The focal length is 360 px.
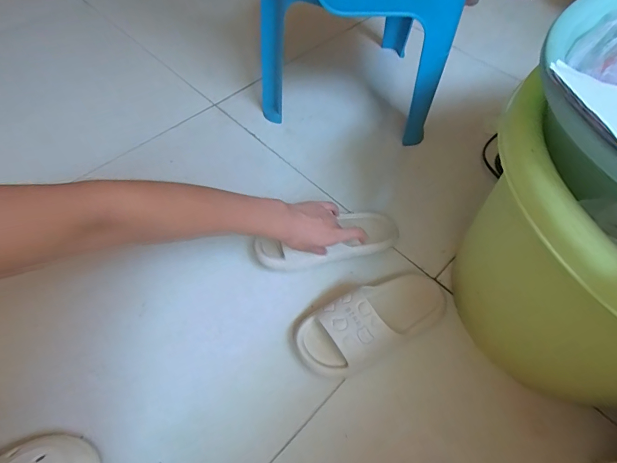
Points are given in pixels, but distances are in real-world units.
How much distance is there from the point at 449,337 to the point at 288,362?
24.8 centimetres

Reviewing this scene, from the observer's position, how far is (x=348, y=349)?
1.618 feet

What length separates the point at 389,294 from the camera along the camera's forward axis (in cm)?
55.3

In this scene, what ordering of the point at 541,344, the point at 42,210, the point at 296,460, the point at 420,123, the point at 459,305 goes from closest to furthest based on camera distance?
the point at 42,210 < the point at 296,460 < the point at 541,344 < the point at 459,305 < the point at 420,123

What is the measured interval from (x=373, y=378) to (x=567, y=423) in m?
0.268

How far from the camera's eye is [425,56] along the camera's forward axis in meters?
0.619

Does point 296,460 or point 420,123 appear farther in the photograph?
point 420,123

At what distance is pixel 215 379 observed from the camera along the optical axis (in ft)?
1.690

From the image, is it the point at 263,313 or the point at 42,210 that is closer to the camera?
the point at 42,210

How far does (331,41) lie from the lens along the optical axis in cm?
99.5

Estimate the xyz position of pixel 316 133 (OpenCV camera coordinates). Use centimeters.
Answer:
(1.7, -20.9, 77.2)

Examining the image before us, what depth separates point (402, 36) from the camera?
2.985 ft

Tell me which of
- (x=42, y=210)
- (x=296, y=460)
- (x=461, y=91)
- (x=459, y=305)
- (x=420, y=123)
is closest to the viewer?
(x=42, y=210)

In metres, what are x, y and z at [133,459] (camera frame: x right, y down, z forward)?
(-0.224, 0.292, 0.461)

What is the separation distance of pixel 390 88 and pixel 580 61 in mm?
617

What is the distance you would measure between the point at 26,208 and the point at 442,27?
2.019 ft

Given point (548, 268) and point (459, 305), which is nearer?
point (548, 268)

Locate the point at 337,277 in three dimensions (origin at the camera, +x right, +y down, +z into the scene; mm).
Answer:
(48, 77, 600)

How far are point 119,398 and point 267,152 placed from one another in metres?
0.503

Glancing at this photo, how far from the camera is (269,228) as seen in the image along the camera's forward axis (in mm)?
411

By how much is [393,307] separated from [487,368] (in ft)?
0.551

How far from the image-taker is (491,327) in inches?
21.53

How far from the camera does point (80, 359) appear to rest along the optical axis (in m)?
0.526
